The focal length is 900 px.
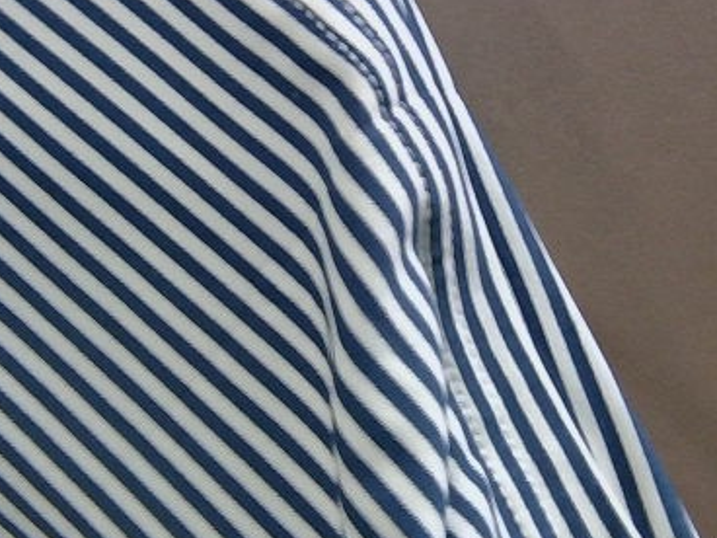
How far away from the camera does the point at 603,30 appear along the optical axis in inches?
7.27

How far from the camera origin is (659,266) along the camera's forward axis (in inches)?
7.18

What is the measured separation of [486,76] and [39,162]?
0.306 ft

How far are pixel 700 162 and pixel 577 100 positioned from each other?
27 mm

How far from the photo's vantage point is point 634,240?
0.600ft

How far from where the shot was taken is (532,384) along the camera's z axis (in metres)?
0.172

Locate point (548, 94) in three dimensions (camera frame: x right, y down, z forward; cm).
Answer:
(3.8, -3.5, 18.4)

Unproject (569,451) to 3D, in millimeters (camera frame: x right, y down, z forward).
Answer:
(39, 34, 170)

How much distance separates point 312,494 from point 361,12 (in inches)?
3.77

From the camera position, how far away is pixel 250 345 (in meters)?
0.178

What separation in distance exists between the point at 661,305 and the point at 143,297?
103 millimetres

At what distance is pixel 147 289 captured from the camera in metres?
0.180

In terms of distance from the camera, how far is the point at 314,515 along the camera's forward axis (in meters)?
0.173

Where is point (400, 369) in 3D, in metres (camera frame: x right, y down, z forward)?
(0.007, 0.018, 0.162)

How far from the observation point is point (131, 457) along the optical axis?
17.6cm

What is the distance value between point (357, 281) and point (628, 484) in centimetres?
6.3

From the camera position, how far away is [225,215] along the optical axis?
0.182 m

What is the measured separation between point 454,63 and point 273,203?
0.154 ft
